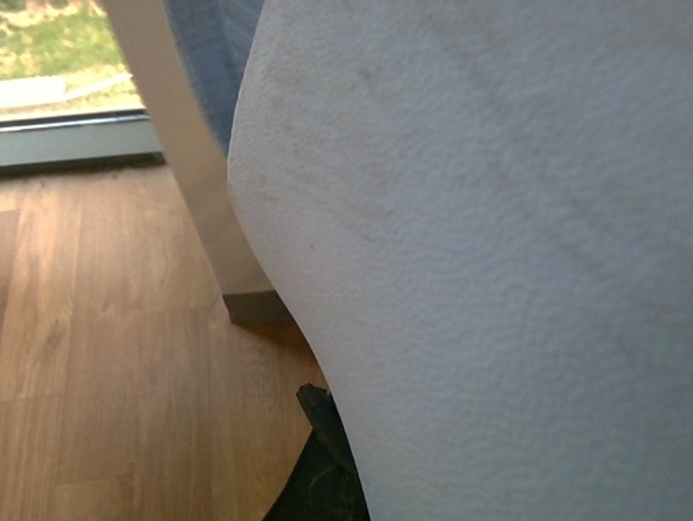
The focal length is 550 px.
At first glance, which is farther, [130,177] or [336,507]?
[130,177]

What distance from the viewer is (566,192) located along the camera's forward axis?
0.222ft

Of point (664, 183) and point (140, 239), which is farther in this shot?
point (140, 239)

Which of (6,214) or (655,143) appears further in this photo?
(6,214)

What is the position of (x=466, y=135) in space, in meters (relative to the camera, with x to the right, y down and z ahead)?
(0.016, -0.017, 0.074)

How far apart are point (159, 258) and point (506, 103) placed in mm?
876

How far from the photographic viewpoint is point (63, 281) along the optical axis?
860mm

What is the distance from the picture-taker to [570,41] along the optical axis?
6.9 cm

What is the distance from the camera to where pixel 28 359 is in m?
0.803

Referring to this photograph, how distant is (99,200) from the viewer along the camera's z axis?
3.054 feet

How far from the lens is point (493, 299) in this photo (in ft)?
0.231

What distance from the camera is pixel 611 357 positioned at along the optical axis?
0.209ft

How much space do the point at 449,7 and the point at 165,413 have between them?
0.797 m

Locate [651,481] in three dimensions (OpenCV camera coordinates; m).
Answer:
(0.034, 0.025, 0.062)

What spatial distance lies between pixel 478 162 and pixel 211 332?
2.628 feet

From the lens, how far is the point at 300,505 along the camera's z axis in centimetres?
7.1

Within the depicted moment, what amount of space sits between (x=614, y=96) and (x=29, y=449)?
0.882m

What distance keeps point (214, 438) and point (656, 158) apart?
782 mm

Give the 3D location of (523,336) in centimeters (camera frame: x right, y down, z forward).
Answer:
(2.2, 0.9, 6.8)

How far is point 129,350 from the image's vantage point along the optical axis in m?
0.816

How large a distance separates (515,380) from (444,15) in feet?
0.163
